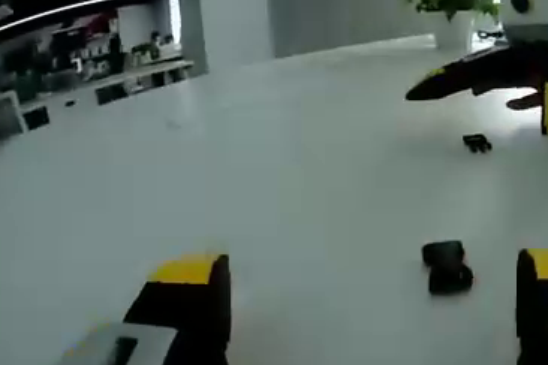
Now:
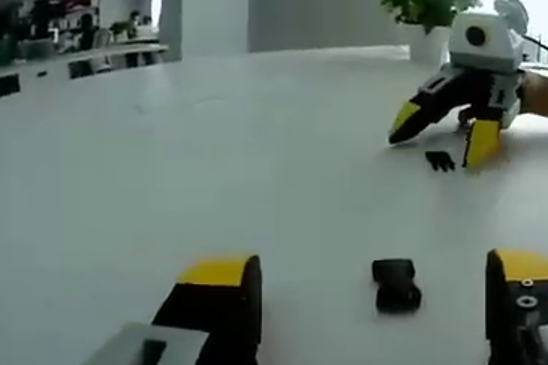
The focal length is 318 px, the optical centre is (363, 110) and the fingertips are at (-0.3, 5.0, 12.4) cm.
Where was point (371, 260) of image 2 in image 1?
[420, 245]
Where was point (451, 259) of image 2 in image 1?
[500, 239]
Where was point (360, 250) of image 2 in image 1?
[400, 238]
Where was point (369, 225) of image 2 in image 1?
[408, 214]
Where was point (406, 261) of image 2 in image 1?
[455, 242]
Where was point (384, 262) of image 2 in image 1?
[433, 245]
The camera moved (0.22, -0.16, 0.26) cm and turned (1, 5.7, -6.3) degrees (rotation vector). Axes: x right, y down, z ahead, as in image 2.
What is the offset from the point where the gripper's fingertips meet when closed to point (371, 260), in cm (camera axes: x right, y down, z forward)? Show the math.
In image 1: (420, 245)
Lens distortion: too large to triangulate
Depth ≈ 14.3 cm
Right of the camera ≈ 0.4 cm
Down from the camera ≈ 7.3 cm
Offset = (right, down, depth) − fingertips = (0.4, 7.3, 14.3) − (-0.3, 5.0, 12.4) = (0.7, 2.3, 1.9) cm
Between the fingers? no
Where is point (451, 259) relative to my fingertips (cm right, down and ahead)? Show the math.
In image 1: (500, 239)
Lens distortion: too large to triangulate
Depth ≈ 14.3 cm
Right of the camera ≈ 4.4 cm
Down from the camera ≈ 7.5 cm
Offset = (right, down, depth) − fingertips = (4.4, 7.5, 14.3) − (-0.3, 5.0, 12.4) = (4.7, 2.5, 1.9) cm
Between the fingers? no
